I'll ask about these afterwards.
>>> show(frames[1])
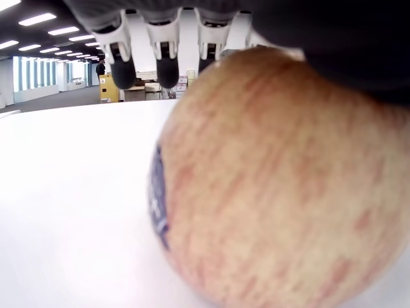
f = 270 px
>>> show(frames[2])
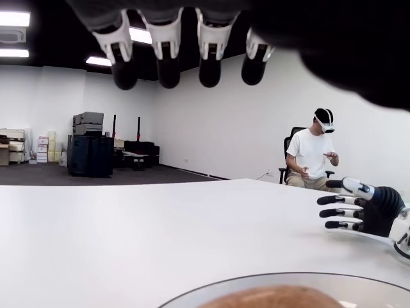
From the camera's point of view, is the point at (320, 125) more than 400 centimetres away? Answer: no
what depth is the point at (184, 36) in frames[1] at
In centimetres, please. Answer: approximately 513 centimetres
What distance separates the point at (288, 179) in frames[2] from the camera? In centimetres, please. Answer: approximately 227 centimetres
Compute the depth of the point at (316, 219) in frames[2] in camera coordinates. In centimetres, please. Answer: approximately 46 centimetres
